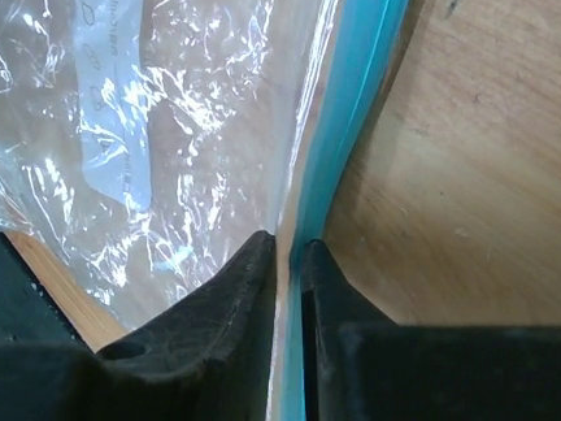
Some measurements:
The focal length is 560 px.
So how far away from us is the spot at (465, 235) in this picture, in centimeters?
Approx. 12.3 cm
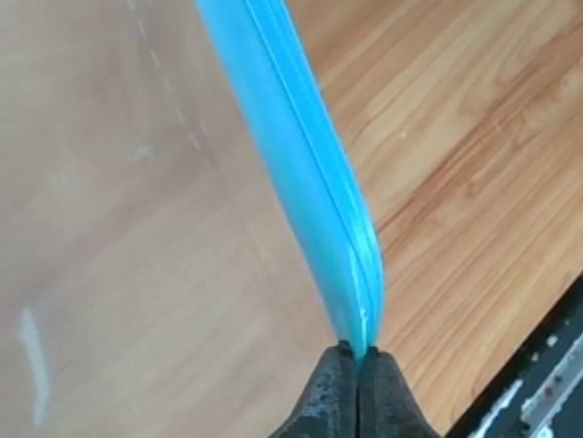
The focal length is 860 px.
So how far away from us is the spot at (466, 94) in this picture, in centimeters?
Approx. 31.4 cm
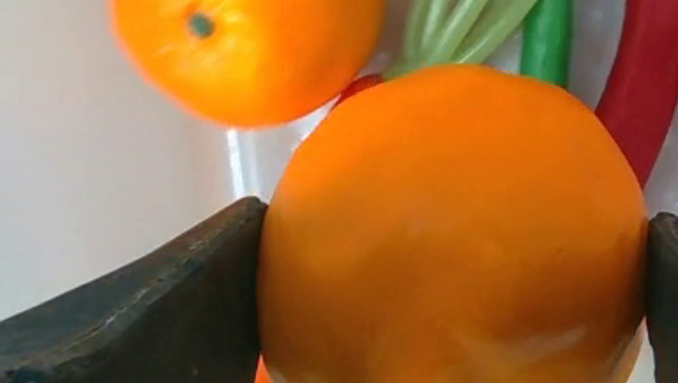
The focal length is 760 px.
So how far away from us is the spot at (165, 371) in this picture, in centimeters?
Approx. 10.6 cm
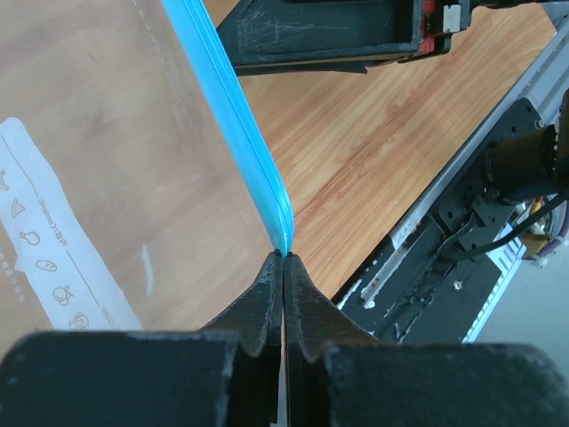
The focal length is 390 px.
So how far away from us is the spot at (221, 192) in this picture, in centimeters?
Approx. 27.8 cm
